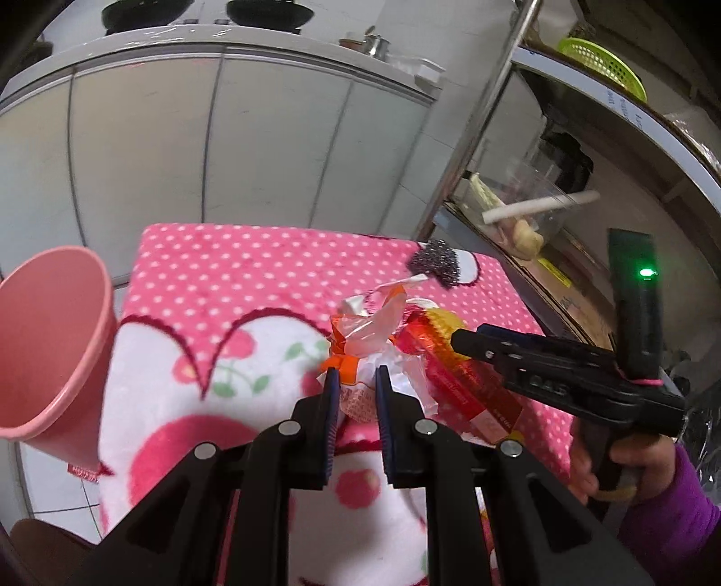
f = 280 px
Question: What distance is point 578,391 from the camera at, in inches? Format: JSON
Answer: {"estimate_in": 4.0}

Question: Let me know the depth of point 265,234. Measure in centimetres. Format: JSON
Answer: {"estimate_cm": 28.6}

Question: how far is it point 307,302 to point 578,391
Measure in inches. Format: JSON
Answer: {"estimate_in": 8.8}

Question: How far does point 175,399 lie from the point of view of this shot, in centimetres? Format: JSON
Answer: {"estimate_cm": 15.2}

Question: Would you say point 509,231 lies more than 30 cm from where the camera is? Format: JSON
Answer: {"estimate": true}

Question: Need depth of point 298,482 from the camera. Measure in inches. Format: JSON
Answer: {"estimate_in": 2.5}

